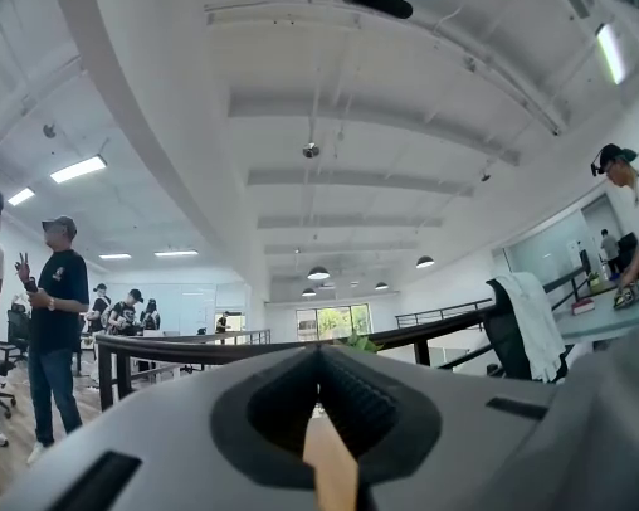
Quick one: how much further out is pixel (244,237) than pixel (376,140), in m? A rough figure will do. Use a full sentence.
The offset in depth of pixel (244,237) relative to pixel (376,140) is 0.7 m.
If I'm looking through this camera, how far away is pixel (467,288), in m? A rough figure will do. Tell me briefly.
The range from the camera to pixel (467,288) is 4.5 m.
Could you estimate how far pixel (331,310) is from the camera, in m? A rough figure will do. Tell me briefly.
The camera is separated from pixel (331,310) by 5.7 m.
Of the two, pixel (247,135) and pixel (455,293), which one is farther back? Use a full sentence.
Of pixel (247,135) and pixel (455,293), the one sitting further away is pixel (455,293).
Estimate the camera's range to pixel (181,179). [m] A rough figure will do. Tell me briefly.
Along the camera's viewing axis, pixel (181,179) is 1.2 m out.
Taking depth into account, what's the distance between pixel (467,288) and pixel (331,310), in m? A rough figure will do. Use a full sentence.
Measured point to point, pixel (467,288) and pixel (331,310) are 3.9 m apart.
